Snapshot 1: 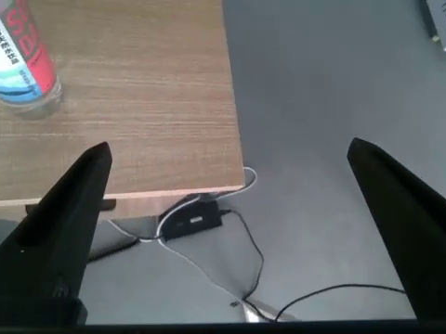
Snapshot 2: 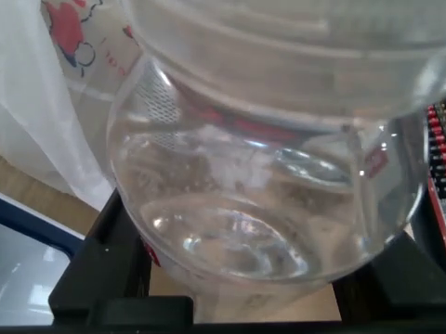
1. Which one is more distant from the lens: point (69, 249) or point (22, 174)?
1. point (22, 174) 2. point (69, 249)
1. point (22, 174)
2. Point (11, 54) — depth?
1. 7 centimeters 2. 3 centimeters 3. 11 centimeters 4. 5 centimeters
3. 11 centimeters
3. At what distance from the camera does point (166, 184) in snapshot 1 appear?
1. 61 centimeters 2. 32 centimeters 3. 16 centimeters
2. 32 centimeters
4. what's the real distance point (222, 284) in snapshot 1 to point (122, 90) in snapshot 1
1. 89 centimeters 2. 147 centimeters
1. 89 centimeters
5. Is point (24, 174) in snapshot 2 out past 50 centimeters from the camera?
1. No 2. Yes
1. No
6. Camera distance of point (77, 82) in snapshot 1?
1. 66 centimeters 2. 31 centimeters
2. 31 centimeters
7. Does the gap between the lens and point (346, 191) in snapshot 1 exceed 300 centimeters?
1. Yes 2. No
2. No
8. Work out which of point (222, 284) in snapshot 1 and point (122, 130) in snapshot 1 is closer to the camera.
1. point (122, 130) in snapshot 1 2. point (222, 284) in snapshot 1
1. point (122, 130) in snapshot 1
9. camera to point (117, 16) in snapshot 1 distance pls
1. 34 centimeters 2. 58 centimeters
1. 34 centimeters
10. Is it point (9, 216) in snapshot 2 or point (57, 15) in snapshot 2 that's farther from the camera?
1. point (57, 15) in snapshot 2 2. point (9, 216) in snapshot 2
1. point (57, 15) in snapshot 2
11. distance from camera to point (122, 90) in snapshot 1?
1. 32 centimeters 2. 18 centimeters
1. 32 centimeters
